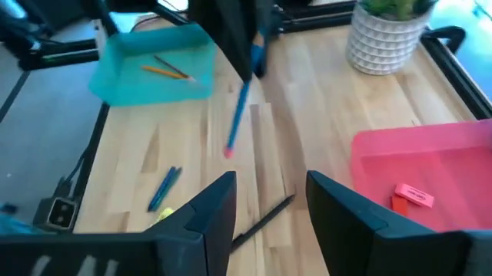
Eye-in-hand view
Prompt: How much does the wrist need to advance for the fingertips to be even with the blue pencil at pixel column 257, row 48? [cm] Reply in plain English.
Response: 10.5 cm more.

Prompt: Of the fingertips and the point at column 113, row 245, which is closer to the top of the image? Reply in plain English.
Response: The fingertips are closer to the top edge than the point at column 113, row 245.

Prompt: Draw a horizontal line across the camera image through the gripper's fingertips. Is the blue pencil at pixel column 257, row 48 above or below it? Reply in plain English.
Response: In the camera image, the blue pencil at pixel column 257, row 48 is above the gripper's fingertips.

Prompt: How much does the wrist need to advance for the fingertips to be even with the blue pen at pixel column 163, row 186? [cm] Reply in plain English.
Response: 28.1 cm more.

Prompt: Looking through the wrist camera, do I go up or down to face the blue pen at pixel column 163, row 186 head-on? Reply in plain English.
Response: Head down to aim at the blue pen at pixel column 163, row 186.

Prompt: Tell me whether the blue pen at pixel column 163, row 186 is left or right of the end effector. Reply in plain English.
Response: Left!

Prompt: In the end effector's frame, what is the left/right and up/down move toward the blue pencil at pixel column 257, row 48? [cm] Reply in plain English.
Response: The alignment correction needed for the blue pencil at pixel column 257, row 48 in the end effector's frame is 0.6 cm to the left and 5.3 cm up.

